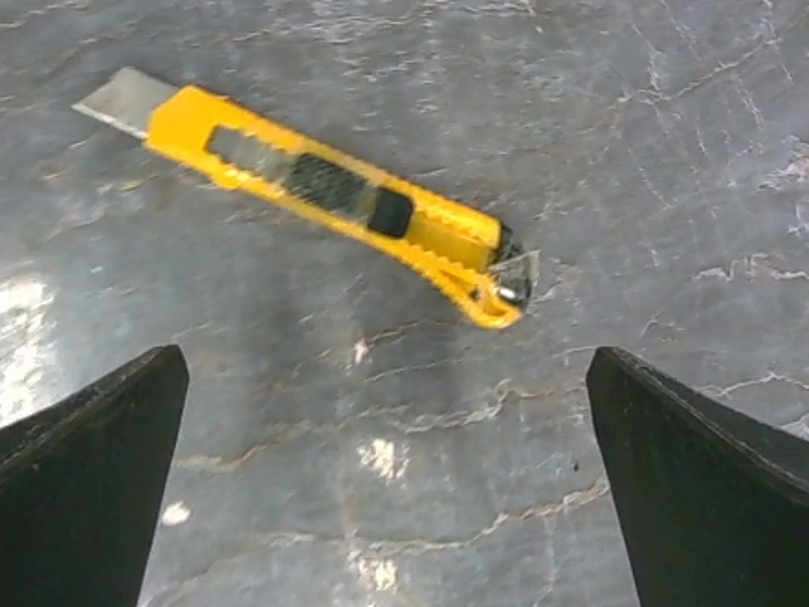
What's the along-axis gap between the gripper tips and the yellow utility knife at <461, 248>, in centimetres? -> About 6.9 centimetres, forward only.
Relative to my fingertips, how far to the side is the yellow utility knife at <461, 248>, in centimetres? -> It comes to 2.3 centimetres right.
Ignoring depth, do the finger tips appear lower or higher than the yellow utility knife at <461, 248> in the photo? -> The finger tips are lower in the photo.
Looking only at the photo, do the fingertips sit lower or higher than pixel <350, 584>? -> The fingertips are higher in the photo.
